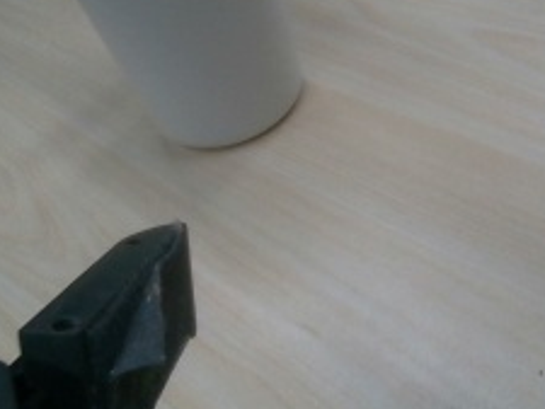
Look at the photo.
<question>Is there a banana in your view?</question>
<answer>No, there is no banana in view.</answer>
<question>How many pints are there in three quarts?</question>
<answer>Six pints</answer>
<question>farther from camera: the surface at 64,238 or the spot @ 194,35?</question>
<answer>The surface at 64,238 lies farther out.</answer>
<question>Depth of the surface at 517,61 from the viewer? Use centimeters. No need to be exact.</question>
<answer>About 22 cm from the camera.</answer>
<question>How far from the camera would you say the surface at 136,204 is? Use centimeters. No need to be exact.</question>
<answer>Around 22 cm.</answer>
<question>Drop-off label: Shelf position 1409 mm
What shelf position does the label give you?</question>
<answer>The label gives a shelf position of 1409 mm.</answer>
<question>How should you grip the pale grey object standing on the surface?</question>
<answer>Gently, around its sides</answer>
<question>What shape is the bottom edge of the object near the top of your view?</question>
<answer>Rounded, like a circle</answer>
